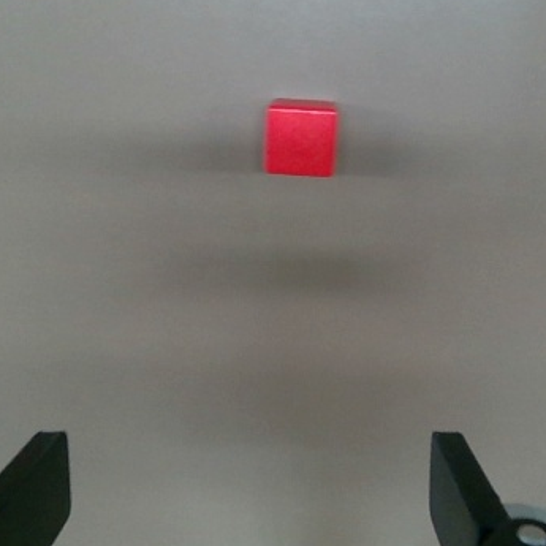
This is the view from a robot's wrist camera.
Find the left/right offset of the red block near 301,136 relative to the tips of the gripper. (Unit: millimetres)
Estimate: 18 mm right.
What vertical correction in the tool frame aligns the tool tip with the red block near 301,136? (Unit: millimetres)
The gripper should go 93 mm up.
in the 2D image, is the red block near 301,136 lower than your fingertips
No.
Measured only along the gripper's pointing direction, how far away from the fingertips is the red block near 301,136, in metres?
Still 0.277 m.
